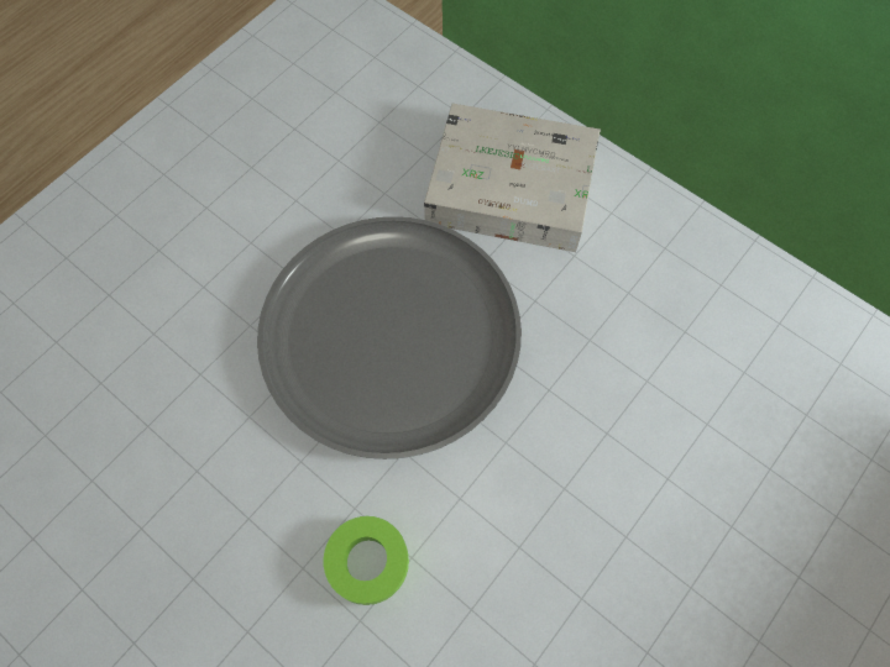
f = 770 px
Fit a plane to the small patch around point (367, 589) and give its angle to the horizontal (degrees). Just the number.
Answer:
0
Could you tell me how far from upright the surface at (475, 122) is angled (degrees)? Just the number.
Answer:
90
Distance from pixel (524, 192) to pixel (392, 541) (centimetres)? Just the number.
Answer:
32.2
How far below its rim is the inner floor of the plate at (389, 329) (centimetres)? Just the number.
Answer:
1.2
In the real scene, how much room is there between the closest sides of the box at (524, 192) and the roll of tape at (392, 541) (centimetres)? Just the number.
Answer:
27.4
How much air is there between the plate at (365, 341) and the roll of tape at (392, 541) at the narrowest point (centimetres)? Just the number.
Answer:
4.6
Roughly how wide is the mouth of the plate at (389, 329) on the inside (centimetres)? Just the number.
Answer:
21.6
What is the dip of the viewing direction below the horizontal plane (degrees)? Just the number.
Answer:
66
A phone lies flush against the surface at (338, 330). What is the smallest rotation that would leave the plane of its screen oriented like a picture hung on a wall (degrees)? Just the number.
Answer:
90
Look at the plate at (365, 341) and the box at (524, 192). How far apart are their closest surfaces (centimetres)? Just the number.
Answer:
0.6
